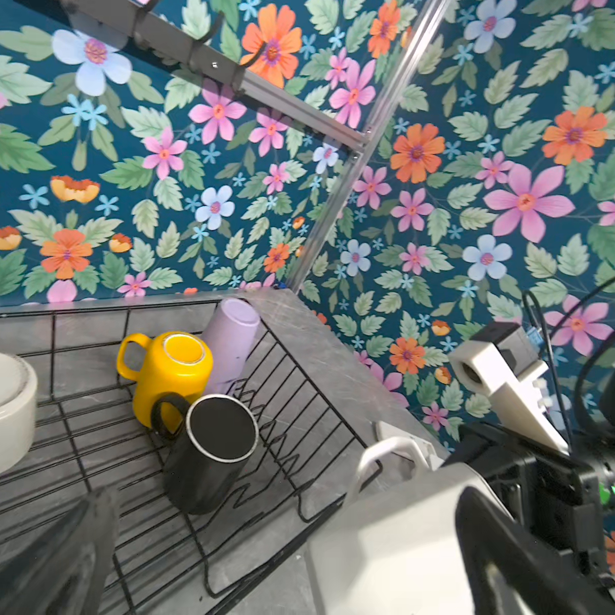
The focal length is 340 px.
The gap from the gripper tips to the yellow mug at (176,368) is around 32.5 centimeters.
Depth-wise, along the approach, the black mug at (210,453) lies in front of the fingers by 18.0 centimeters.
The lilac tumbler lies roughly 37.7 centimeters from the fingertips.
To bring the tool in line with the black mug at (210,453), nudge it left.
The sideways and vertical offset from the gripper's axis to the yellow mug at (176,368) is 12.4 centimeters left and 14.3 centimeters down.
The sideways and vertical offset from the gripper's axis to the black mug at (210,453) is 7.2 centimeters left and 17.7 centimeters down.
